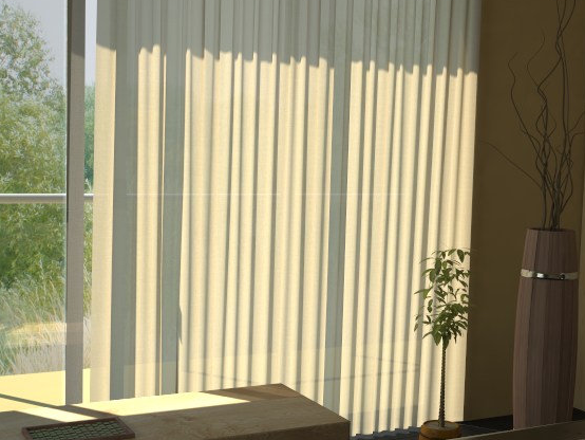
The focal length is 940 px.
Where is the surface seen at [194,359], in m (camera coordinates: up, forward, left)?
(-0.55, 3.71, 0.39)

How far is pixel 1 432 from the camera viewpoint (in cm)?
281

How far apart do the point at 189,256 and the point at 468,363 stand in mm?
1513

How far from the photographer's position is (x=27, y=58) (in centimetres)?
355

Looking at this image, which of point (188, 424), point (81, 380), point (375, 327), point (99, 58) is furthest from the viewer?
point (375, 327)

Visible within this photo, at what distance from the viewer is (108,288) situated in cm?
354

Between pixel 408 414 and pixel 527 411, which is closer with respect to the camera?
pixel 527 411

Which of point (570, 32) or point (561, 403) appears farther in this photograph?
point (570, 32)

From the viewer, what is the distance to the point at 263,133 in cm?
377

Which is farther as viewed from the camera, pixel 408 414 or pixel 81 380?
pixel 408 414

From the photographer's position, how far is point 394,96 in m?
4.04

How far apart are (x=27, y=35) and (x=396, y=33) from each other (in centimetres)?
152

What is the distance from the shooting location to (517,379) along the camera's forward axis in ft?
12.0

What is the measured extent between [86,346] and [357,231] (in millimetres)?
1224

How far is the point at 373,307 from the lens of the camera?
160 inches

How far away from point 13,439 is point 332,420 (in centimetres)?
98

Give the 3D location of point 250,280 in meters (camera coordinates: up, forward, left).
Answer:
(-0.25, 3.82, 0.17)

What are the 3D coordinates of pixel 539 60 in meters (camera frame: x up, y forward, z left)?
(0.75, 4.42, -1.17)

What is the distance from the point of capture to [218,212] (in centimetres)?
373

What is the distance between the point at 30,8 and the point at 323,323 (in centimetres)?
172

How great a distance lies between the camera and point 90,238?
3740 millimetres

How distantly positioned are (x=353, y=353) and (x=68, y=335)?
121 centimetres

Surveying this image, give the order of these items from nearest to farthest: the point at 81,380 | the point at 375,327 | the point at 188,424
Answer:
the point at 188,424 → the point at 81,380 → the point at 375,327
